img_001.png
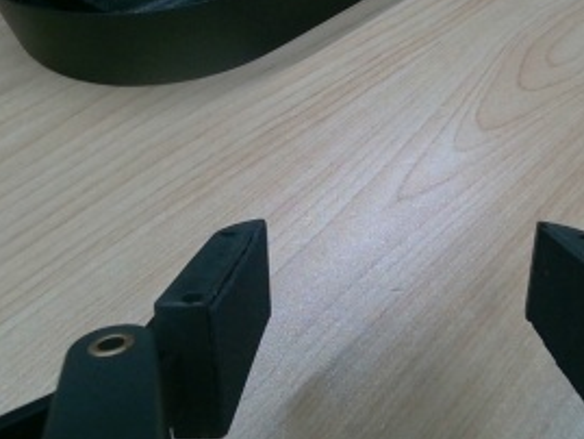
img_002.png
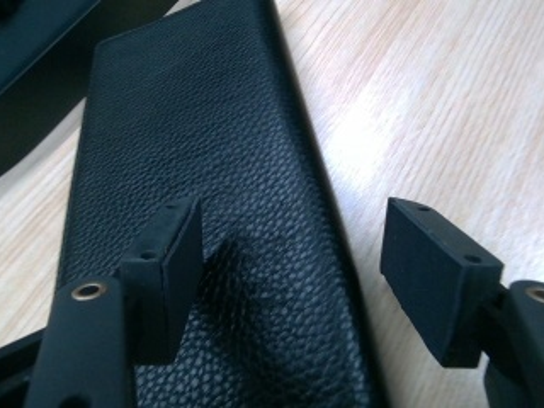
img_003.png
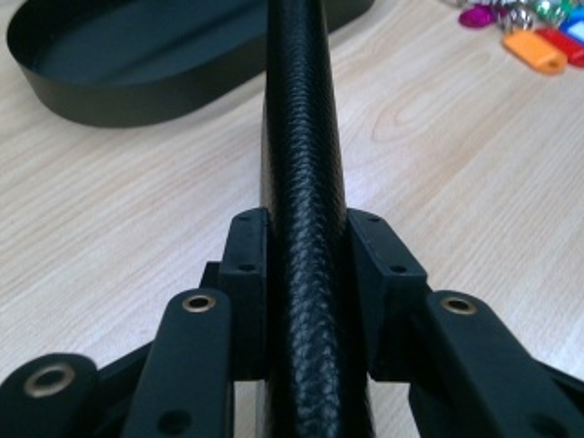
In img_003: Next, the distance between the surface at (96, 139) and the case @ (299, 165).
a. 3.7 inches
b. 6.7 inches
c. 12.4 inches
b
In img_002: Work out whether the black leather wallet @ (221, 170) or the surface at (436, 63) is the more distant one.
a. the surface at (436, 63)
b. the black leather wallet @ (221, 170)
a
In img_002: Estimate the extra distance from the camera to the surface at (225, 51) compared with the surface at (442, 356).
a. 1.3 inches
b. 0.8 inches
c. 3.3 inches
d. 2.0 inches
c
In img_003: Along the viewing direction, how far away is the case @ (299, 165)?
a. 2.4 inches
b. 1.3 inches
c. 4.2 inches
c
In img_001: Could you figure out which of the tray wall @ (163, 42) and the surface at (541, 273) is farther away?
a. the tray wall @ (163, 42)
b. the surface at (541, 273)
a
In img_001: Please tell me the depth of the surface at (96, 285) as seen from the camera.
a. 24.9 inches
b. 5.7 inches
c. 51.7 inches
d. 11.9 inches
b
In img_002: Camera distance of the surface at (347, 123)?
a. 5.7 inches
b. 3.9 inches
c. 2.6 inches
a
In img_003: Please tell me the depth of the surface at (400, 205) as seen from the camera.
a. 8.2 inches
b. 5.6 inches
a
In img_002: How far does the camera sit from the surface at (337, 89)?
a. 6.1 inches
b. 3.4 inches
a
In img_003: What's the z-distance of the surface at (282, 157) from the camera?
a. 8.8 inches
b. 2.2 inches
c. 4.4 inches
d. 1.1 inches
c
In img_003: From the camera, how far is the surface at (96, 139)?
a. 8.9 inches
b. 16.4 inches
a
